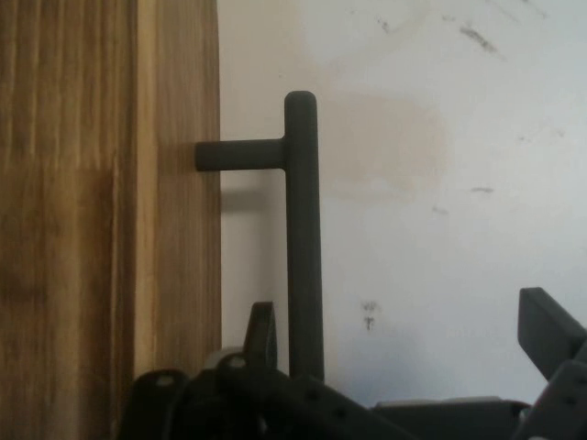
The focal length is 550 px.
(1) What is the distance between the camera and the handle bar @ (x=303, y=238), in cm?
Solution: 23.1 cm
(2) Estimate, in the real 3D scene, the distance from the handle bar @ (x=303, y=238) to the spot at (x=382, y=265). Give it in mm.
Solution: 87 mm
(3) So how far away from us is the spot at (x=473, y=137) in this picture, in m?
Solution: 0.307 m
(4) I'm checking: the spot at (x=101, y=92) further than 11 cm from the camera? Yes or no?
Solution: yes
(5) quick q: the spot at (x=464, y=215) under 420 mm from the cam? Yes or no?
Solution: yes
